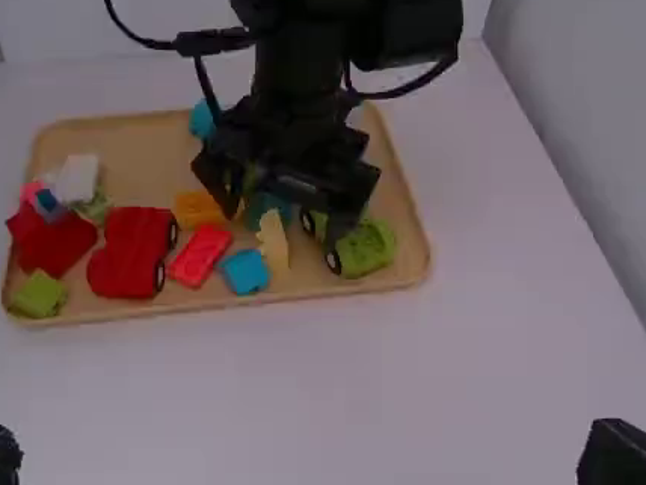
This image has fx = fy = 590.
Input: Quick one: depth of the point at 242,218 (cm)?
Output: roughly 56.4 cm
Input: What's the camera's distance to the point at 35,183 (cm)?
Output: roughly 54.6 cm
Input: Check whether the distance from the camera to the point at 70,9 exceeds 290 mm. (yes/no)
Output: yes
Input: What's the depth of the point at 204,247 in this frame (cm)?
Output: roughly 52.7 cm
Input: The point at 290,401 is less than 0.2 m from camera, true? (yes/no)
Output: no
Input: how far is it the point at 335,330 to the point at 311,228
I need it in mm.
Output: roughly 102 mm
